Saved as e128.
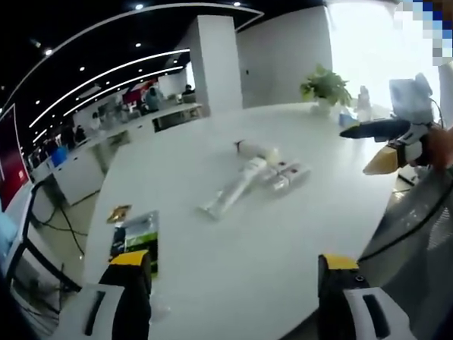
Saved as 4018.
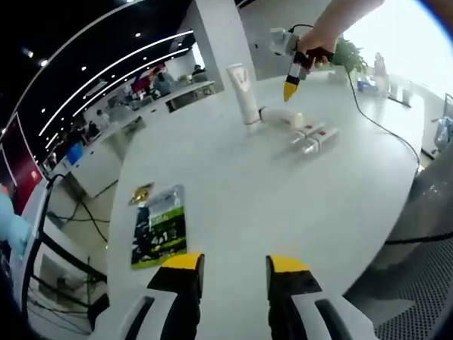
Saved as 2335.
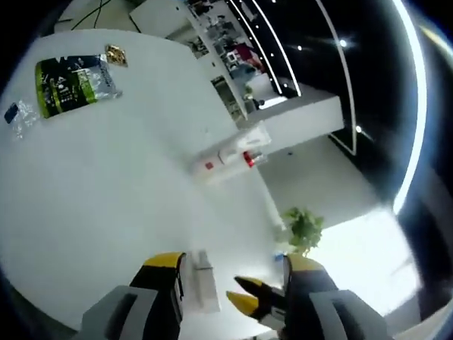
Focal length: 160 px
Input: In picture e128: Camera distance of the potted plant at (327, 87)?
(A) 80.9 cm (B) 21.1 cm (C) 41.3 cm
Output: (A)
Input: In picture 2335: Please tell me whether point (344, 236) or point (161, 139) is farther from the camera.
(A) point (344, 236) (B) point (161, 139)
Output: (A)
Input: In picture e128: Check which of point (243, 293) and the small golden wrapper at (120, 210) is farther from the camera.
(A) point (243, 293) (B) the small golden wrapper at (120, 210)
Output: (B)
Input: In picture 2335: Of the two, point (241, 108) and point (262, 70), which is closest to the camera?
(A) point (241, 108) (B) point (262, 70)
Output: (A)
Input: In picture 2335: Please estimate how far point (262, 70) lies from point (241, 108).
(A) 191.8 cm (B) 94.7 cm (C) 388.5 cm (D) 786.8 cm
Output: (C)
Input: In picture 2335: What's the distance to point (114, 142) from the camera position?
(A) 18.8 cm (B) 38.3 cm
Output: (A)
